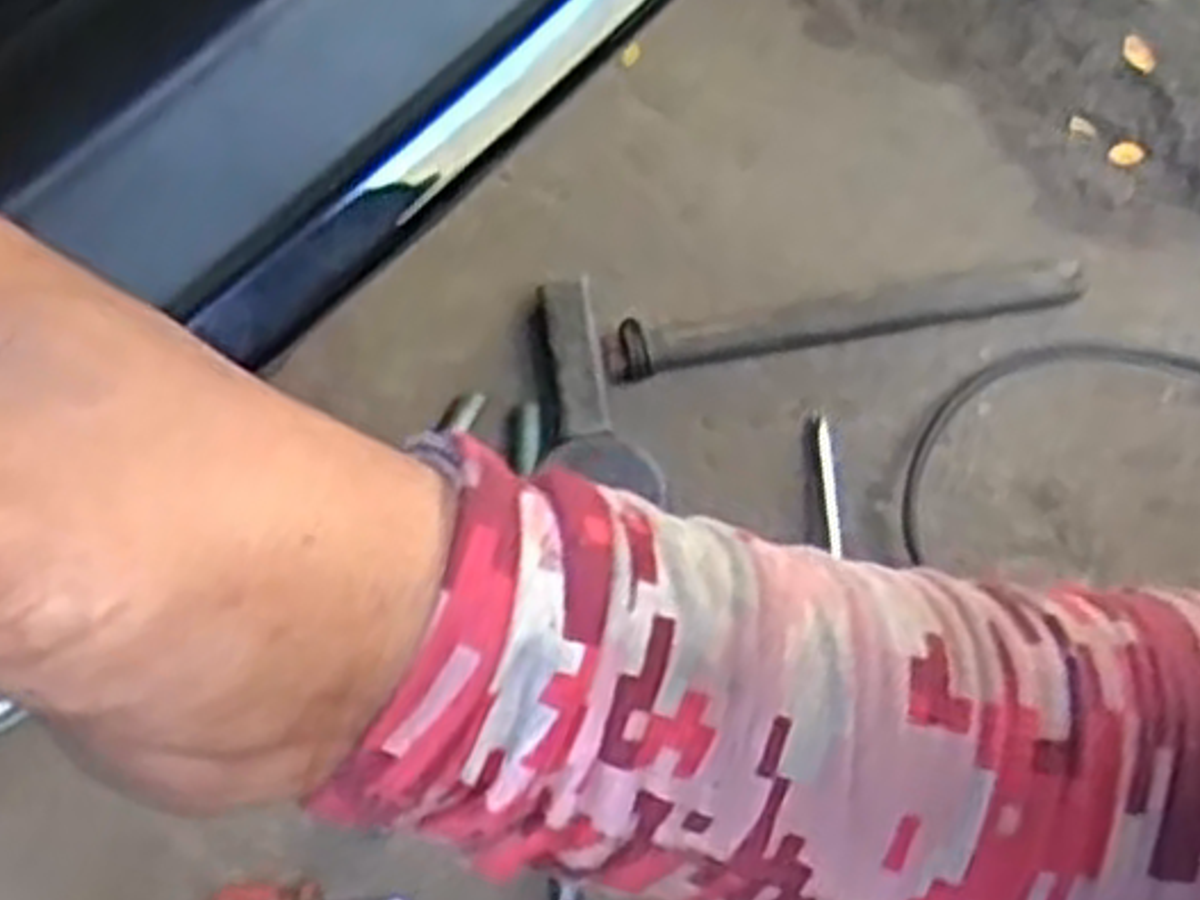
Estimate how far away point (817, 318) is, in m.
0.77
